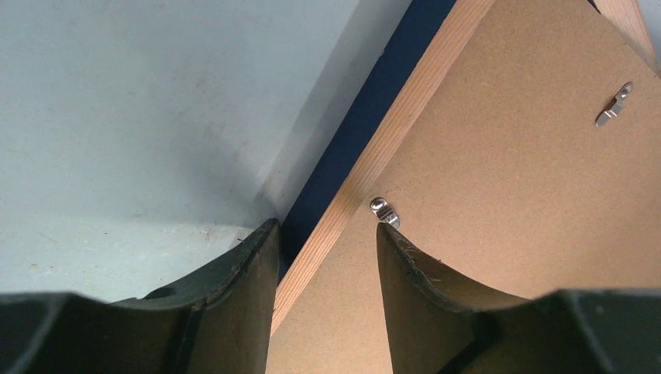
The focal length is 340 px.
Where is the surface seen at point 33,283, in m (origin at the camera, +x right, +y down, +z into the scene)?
(-0.105, 0.033, 0.116)

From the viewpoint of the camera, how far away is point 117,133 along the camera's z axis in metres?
0.100

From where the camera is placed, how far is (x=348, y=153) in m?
0.131

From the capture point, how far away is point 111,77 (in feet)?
0.300

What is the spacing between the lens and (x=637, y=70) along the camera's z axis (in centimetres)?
19.7

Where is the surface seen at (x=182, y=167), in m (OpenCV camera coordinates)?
(-0.052, -0.007, 0.116)

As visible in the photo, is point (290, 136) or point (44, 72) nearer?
point (44, 72)

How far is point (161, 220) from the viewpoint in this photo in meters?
0.124

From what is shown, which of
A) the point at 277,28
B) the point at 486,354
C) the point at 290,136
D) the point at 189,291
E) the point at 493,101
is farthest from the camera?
the point at 493,101

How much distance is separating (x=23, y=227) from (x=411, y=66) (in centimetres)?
13.7

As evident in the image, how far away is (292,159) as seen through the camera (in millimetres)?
135

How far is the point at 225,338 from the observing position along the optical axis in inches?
2.81

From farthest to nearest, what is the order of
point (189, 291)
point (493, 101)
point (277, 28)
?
1. point (493, 101)
2. point (277, 28)
3. point (189, 291)

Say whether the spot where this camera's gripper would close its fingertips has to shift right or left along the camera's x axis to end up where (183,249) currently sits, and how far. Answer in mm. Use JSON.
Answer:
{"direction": "left", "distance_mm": 59}

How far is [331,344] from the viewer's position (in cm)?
20.9

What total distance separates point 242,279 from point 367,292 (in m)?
0.127

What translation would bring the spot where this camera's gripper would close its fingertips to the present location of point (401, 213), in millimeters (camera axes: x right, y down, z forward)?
(37, -5, 23)

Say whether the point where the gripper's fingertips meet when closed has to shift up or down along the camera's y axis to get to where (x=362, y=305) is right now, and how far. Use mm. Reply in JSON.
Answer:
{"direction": "down", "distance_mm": 52}

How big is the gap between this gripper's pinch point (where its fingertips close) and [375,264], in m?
0.051

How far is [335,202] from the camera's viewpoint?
134mm

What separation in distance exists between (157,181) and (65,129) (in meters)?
0.030

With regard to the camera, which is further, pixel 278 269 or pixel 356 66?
pixel 278 269

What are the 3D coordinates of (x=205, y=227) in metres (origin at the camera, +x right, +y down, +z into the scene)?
(-0.051, 0.016, 0.136)

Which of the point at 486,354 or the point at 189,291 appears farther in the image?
the point at 189,291

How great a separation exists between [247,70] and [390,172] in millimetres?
78

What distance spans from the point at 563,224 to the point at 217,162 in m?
0.265

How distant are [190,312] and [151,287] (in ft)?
0.340
